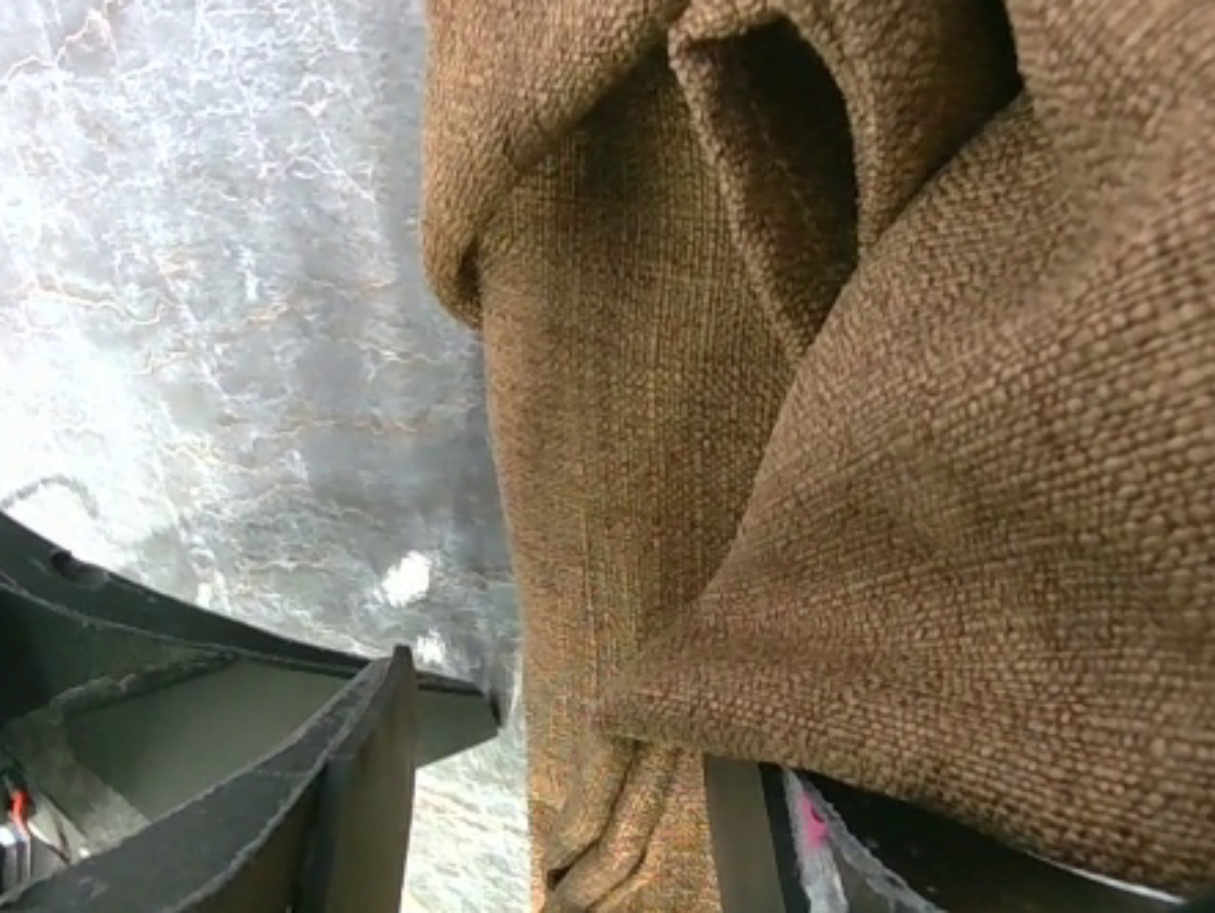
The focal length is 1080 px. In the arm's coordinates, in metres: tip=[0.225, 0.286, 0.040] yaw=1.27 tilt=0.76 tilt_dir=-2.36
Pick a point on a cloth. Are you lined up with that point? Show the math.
Cloth: pixel (946, 251)
Where the gripper would land if it went straight down: (604, 646)
Offset right in the picture ~ 0.042 m
Offset up in the picture ~ 0.066 m
Picture right, in the arm's axes = (cos(yaw), sin(yaw)) = (cos(1.27), sin(1.27)) = (0.296, 0.955)
Picture up, in the arm's axes = (-sin(yaw), cos(yaw)) = (-0.955, 0.296)
Move = offset right * picture right + offset up * picture up = 0.042 * (0.296, 0.955) + 0.066 * (-0.955, 0.296) = (-0.051, 0.060) m
Target = tip + move = (0.225, 0.286) + (-0.051, 0.060) = (0.174, 0.346) m
Length of the move = sqrt((-0.051)**2 + 0.060**2) = 0.079 m
Lined up (within 0.02 m)? 0.079 >= 0.02, so no
